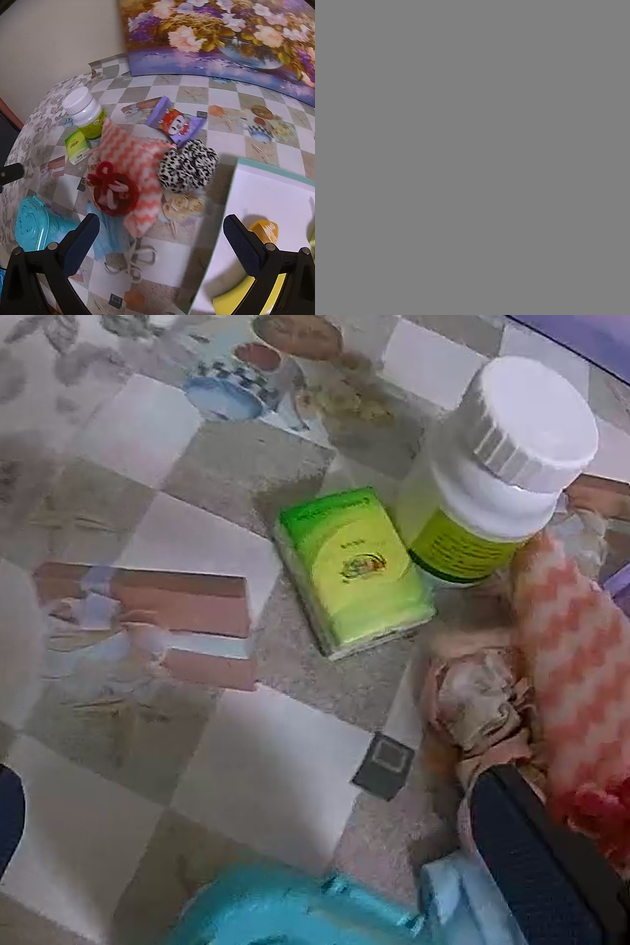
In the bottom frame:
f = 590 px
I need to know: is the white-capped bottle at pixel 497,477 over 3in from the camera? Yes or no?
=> Yes.
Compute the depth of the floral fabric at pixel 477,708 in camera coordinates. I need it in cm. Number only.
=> 22.5
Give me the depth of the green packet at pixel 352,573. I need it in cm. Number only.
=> 23.4
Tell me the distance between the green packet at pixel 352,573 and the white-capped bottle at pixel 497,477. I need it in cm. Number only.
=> 7.0
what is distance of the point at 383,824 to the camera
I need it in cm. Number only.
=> 22.7
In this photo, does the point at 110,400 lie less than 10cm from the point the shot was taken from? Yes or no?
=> No.
